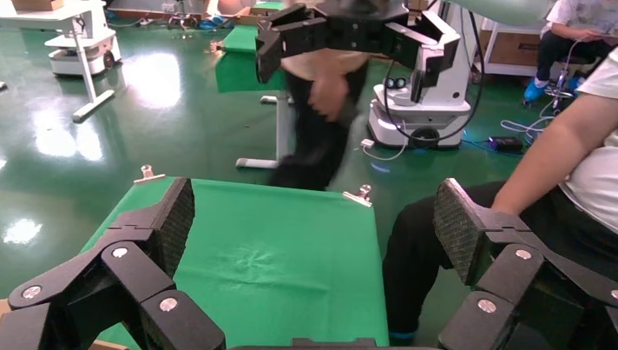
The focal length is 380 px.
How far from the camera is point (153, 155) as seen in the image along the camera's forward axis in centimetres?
226.3

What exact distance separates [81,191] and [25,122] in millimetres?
1004

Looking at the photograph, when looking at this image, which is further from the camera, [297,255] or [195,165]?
[195,165]

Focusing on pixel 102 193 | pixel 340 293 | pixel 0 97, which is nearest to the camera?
pixel 340 293

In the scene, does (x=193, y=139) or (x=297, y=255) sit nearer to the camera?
(x=297, y=255)

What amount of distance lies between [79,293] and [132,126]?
273.1 cm

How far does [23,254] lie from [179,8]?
380.2 centimetres

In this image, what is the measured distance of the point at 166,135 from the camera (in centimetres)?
247.4

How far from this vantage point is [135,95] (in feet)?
9.57

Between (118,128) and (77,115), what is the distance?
0.35 metres

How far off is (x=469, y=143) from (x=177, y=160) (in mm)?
1878

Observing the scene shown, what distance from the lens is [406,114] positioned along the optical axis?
2305 millimetres

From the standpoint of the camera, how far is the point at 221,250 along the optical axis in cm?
74.7

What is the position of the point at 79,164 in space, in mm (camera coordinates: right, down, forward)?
(-1343, -61, 2137)

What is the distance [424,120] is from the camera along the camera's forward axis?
233.7 centimetres

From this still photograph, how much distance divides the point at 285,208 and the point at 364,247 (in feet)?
0.65

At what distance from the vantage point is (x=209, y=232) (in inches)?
30.93

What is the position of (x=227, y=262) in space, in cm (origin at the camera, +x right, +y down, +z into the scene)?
(-15.7, 16.9, 72.4)

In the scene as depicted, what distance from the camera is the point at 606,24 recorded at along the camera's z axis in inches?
90.14

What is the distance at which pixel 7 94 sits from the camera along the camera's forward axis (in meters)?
2.78

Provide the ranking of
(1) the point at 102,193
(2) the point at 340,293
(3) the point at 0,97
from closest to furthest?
(2) the point at 340,293, (1) the point at 102,193, (3) the point at 0,97

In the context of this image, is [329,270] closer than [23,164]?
Yes

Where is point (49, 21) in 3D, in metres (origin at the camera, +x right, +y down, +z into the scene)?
(-1.686, -1.001, 2.348)
